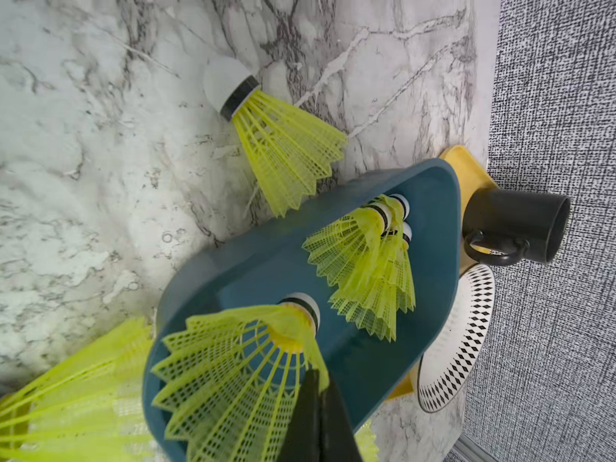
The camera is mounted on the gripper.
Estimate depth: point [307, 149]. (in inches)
5.5 inches.
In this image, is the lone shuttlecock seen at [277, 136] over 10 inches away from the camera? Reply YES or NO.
NO.
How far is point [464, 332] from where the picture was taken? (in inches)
16.0 inches.
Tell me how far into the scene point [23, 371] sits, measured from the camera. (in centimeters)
12.7 centimeters.
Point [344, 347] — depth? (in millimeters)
243 millimeters.
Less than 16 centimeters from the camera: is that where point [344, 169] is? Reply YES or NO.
NO.
